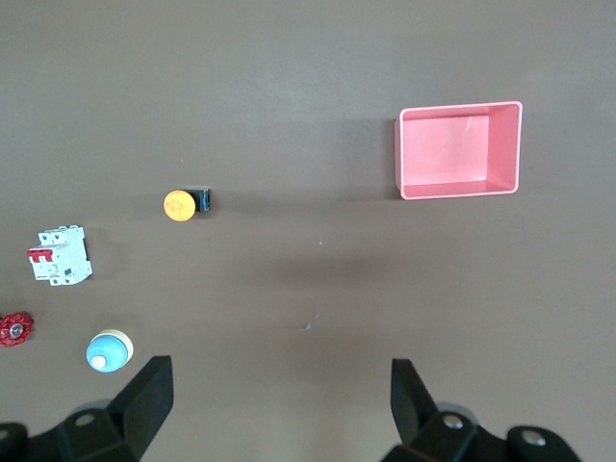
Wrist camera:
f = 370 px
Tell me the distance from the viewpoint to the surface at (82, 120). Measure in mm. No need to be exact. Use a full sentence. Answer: Measured from the camera, the surface at (82, 120) is 514 millimetres away.
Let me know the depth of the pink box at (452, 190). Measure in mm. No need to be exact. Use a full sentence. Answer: The z-distance from the camera to the pink box at (452, 190) is 492 millimetres.
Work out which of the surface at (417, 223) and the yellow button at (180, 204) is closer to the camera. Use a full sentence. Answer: Looking at the surface at (417, 223) and the yellow button at (180, 204), what sits nearer the lens is the yellow button at (180, 204).
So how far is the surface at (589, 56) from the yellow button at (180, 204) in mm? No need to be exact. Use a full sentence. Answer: The 3D distance between the surface at (589, 56) and the yellow button at (180, 204) comes to 560 millimetres.
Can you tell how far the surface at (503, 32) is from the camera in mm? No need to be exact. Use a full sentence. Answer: From the lens, the surface at (503, 32) is about 478 millimetres away.
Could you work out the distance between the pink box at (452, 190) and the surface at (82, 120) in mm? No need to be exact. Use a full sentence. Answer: Going straight from the pink box at (452, 190) to the surface at (82, 120) covers 516 millimetres.
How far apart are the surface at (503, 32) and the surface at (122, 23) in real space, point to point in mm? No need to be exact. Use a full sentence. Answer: The estimated distance from the surface at (122, 23) to the surface at (503, 32) is 498 millimetres.
